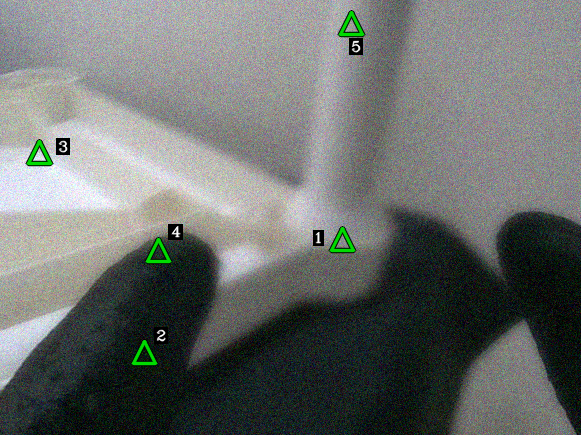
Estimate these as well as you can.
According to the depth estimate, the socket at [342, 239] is 0.218 meters from the camera.
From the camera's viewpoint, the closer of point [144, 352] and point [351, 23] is point [144, 352].
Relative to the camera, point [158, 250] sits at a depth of 0.086 meters.
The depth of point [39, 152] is 0.353 meters.
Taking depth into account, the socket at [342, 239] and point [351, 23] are 0.094 meters apart.
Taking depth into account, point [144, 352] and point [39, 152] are 0.333 meters apart.
